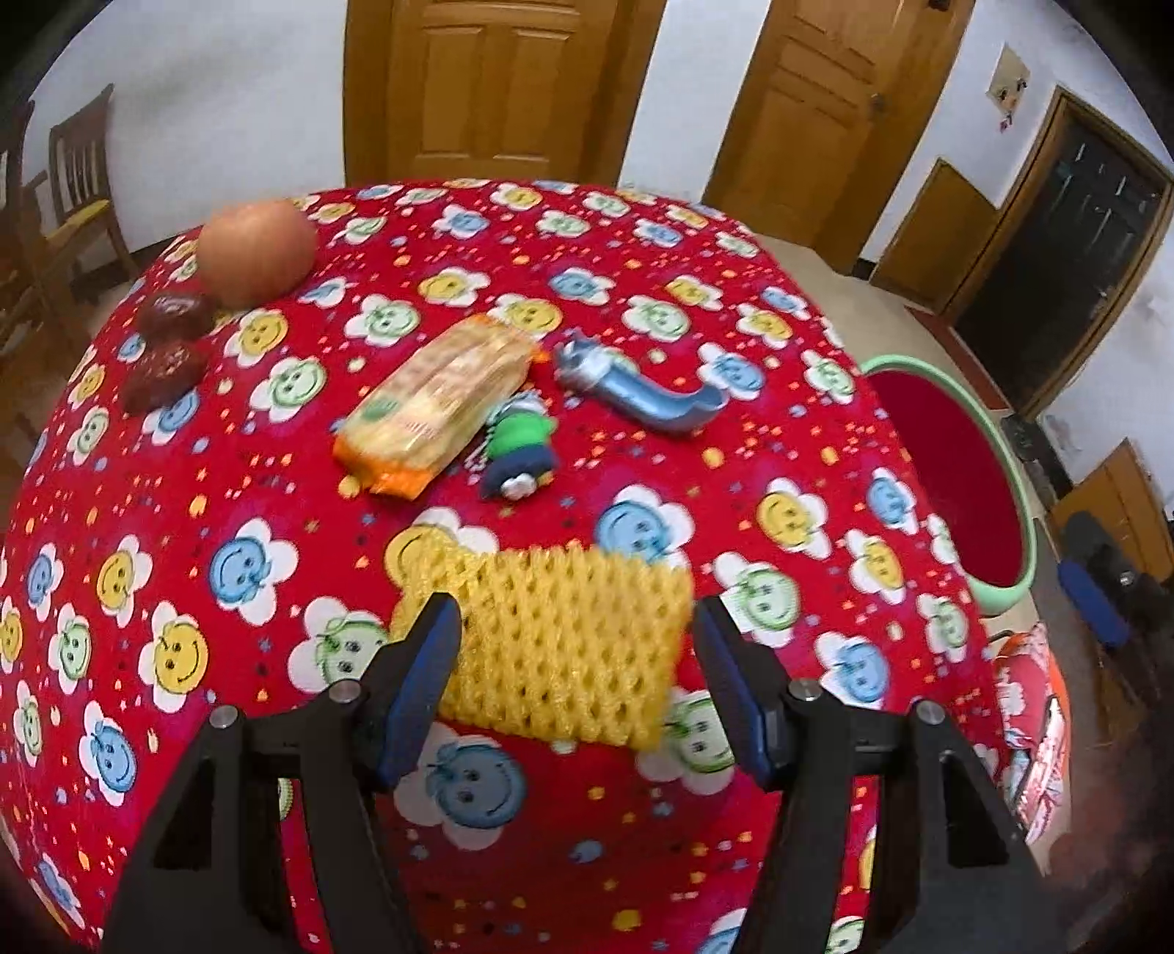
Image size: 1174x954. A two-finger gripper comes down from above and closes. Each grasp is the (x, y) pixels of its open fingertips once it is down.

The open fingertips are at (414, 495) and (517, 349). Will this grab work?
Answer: No

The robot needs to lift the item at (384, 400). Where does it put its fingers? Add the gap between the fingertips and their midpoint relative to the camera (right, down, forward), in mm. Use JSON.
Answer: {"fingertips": [[379, 378], [580, 443]], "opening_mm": 89, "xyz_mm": [-43, -31, 172]}

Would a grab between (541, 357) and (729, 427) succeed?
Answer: No

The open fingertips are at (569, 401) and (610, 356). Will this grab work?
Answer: Yes

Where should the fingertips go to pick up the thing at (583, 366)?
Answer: [[586, 430], [655, 368]]

